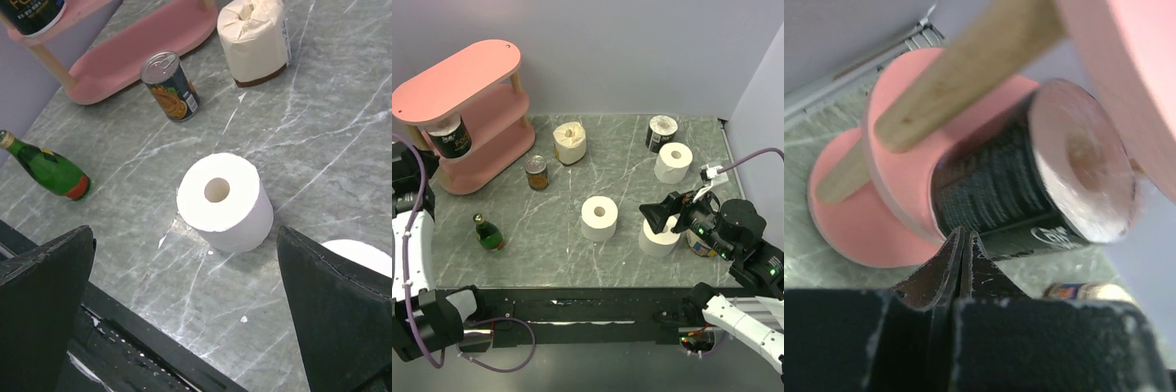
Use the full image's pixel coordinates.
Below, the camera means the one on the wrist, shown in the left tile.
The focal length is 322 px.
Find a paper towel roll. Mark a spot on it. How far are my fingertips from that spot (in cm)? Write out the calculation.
Where the fingertips would meet: pixel (184, 234), depth ~ 14.9 cm
Paper towel roll: pixel (222, 202), depth ~ 40.1 cm
Ahead = object depth - fingertip depth = 40.1 - 14.9 = 25.2 cm
Right of the fingertips ~ 3.9 cm
Down from the fingertips ~ -0.9 cm
Straight-line distance = sqrt(ahead**2 + right**2 + down**2) = sqrt(25.2**2 + 3.9**2 + (-0.9)**2) = 25.5 cm
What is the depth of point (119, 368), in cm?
46.0
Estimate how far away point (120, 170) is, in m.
0.626
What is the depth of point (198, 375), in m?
0.423
